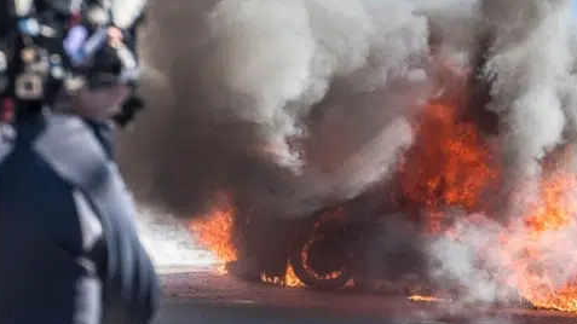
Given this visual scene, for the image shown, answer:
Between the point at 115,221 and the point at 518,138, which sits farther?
the point at 518,138

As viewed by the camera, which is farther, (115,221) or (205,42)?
(205,42)

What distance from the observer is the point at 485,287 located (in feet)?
65.7

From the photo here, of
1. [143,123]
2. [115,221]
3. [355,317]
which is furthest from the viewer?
[143,123]

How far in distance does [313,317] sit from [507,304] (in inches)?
158

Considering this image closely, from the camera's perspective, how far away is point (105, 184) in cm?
172

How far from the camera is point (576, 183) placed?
22765 millimetres

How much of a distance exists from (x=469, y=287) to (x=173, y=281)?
582 cm

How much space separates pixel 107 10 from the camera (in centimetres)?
193

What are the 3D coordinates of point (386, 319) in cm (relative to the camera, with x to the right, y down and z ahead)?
(138, 222, 1684)

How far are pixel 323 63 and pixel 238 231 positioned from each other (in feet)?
12.1

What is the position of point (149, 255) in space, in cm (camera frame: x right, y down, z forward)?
(-22, 15, 187)

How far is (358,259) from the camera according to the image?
21.7 meters

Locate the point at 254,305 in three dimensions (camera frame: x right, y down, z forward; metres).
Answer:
(-0.52, 2.20, 18.49)

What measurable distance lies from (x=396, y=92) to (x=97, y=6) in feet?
69.1

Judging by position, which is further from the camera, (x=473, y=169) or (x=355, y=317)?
(x=473, y=169)

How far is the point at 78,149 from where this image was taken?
1.72m

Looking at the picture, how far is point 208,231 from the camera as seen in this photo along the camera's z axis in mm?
24089

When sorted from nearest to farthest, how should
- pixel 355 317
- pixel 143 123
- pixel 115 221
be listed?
pixel 115 221, pixel 355 317, pixel 143 123

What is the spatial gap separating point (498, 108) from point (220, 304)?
706 cm

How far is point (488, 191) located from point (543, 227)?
4.06 feet

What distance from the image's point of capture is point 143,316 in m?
1.82

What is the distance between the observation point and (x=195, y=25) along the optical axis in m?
21.7
